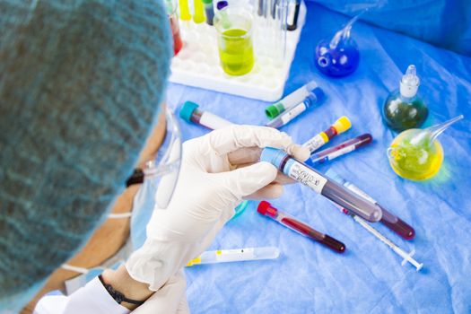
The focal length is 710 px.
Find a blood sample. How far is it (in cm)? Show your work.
Pixel: (300, 227)
Endpoints: (258, 204), (344, 249)
Size in pixels = √((344 - 258)² + (249 - 204)²) = 97 px
Physical size ≈ 10.2 cm
Distance from the camera = focal length × physical size / size in pixels = 710 × 10.2 / 97 = 74.7 cm
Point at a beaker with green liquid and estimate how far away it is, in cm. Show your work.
Pixel: (235, 39)
Endpoints: (231, 6), (238, 74)
Size in pixels = √((238 - 231)² + (74 - 6)²) = 68 px
Physical size ≈ 8.0 cm
Distance from the camera = focal length × physical size / size in pixels = 710 × 8.0 / 68 = 83.5 cm
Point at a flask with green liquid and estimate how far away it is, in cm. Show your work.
Pixel: (418, 152)
Endpoints: (396, 172), (461, 115)
Size in pixels = √((461 - 396)² + (172 - 115)²) = 86 px
Physical size ≈ 9.3 cm
Distance from the camera = focal length × physical size / size in pixels = 710 × 9.3 / 86 = 76.8 cm
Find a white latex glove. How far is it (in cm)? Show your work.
Pixel: (208, 197)
Endpoints: (135, 278), (269, 127)
Size in pixels = √((269 - 135)² + (278 - 127)²) = 202 px
Physical size ≈ 19.3 cm
Distance from the camera = focal length × physical size / size in pixels = 710 × 19.3 / 202 = 67.8 cm
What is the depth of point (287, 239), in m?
0.740
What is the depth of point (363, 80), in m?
0.851
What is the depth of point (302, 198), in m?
0.765
